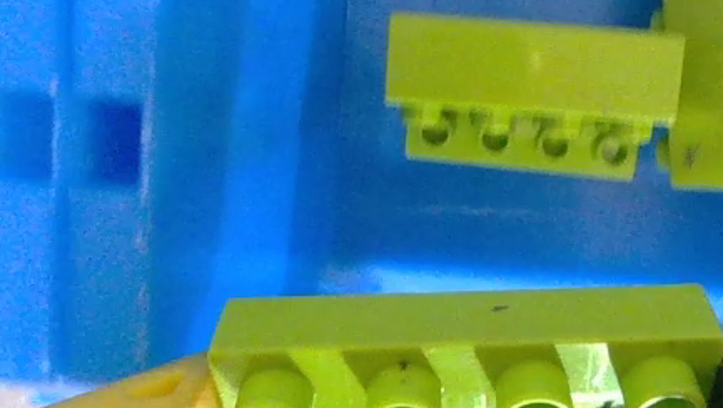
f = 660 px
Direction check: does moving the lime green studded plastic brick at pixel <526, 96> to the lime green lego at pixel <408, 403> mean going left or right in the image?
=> left
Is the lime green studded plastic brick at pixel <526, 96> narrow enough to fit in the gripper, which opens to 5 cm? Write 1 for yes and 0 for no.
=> 0
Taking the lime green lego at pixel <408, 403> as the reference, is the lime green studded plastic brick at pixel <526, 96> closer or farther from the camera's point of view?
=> farther
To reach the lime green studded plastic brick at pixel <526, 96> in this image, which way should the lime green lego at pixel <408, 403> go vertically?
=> up
